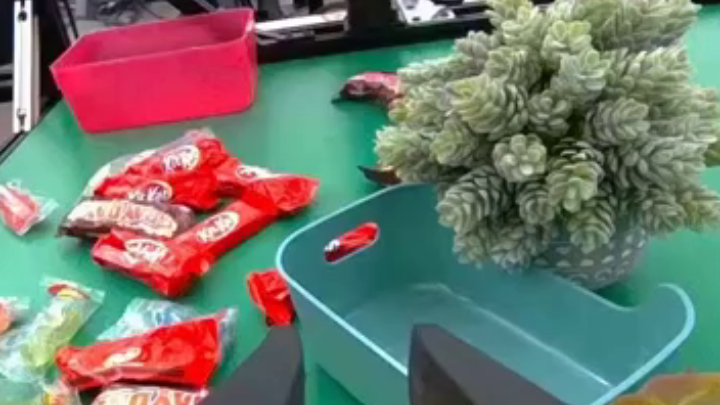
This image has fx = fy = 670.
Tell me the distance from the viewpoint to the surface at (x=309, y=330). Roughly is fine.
Maybe 0.29 m.
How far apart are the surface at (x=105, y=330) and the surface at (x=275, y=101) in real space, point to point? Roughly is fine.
About 0.34 m apart.
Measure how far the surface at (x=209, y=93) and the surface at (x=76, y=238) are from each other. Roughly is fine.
Straight line: 0.22 m.
